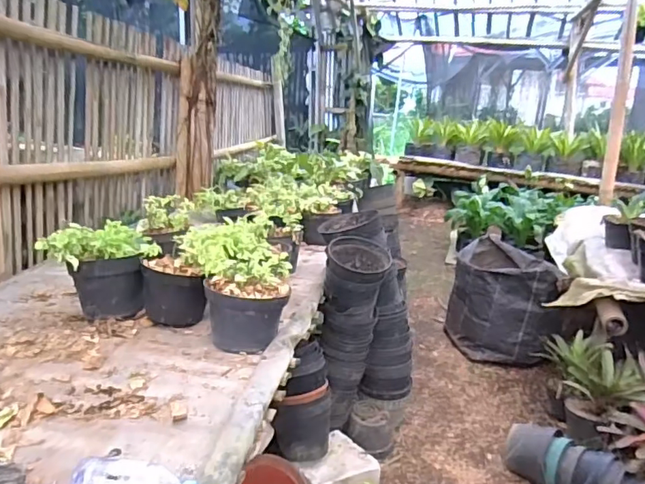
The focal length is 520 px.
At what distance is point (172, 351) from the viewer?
1033 millimetres

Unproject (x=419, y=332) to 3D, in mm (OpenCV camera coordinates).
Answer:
(434, 404, 2349)

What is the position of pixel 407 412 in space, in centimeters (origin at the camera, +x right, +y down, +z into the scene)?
(27.7, 55.7, 171.0)

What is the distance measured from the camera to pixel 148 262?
119.2 centimetres

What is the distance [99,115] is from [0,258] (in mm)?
903

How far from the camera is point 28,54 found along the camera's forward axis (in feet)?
6.117

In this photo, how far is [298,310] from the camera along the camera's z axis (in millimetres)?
1220

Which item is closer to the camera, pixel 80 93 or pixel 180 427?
pixel 180 427

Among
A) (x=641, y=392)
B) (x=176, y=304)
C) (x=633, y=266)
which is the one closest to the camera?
(x=176, y=304)

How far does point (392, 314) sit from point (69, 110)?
1.562 m

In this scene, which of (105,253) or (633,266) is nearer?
(105,253)

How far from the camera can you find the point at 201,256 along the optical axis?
112.5cm

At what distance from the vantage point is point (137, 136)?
2687 millimetres

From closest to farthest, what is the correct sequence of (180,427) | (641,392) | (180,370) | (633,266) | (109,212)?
(180,427), (180,370), (641,392), (633,266), (109,212)

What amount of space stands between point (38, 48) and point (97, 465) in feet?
5.921

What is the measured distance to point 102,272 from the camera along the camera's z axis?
3.736 feet

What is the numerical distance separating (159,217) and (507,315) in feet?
4.391

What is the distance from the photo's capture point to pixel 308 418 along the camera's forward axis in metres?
1.240

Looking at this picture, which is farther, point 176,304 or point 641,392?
point 641,392

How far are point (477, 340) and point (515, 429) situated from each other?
62.5cm

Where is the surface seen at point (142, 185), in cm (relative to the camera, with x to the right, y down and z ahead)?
(-92.2, -29.1, 266.8)

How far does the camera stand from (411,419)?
167.0 cm

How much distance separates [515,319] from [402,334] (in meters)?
0.694
